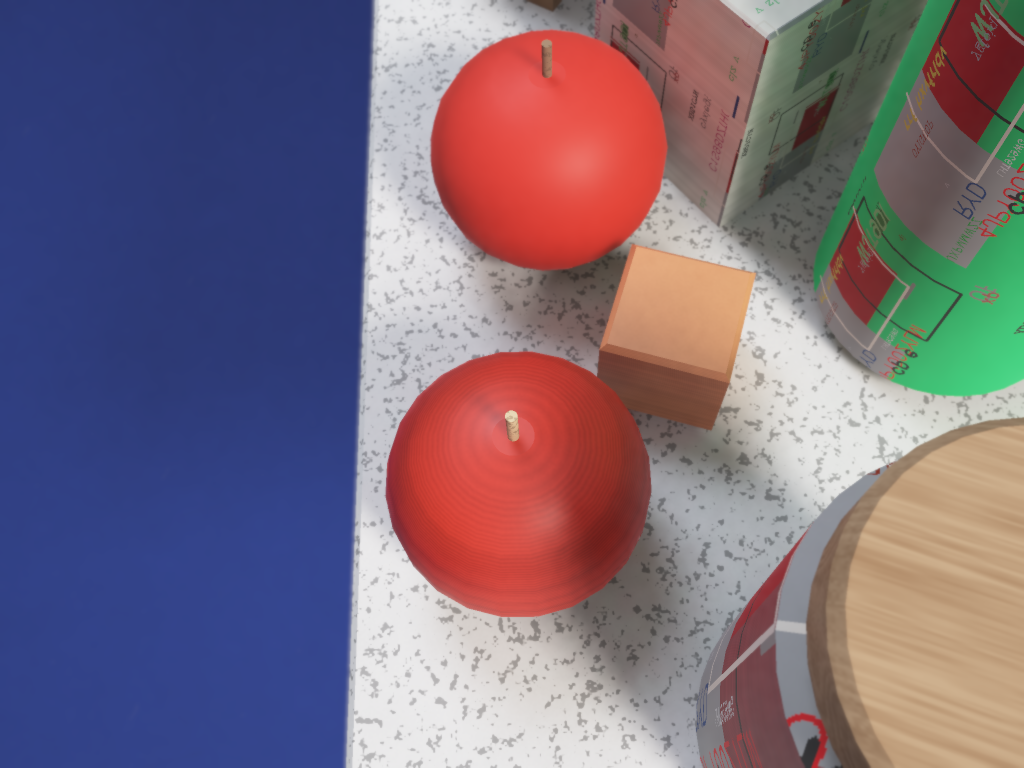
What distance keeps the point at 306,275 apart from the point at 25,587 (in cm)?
46.2

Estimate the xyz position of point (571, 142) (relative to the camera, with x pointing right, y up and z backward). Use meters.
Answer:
(0.015, 0.059, -0.232)

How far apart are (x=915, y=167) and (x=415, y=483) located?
0.411 ft

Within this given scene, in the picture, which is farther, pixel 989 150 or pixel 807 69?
pixel 807 69

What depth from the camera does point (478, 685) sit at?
0.758 ft

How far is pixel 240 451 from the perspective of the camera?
1056 millimetres

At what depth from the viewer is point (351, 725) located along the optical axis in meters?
0.229

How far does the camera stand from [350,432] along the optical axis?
3.477ft

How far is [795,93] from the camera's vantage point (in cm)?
24.8

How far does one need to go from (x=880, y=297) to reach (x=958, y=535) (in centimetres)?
11.9

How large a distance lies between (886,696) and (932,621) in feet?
0.039

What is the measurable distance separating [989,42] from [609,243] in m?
0.107

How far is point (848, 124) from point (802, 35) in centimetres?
7.0

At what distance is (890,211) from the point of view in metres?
0.214

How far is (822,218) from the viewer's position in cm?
28.6

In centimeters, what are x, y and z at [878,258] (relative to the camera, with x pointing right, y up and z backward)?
(8.8, 3.0, -22.6)

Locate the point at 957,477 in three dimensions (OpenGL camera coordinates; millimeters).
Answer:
(61, -13, -130)

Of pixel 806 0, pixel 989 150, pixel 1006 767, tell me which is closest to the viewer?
pixel 1006 767

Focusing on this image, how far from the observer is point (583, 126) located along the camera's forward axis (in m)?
0.233

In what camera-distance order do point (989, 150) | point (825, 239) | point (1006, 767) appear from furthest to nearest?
1. point (825, 239)
2. point (989, 150)
3. point (1006, 767)

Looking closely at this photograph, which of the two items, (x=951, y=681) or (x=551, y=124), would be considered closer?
(x=951, y=681)

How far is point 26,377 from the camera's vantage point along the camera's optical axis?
110.8cm
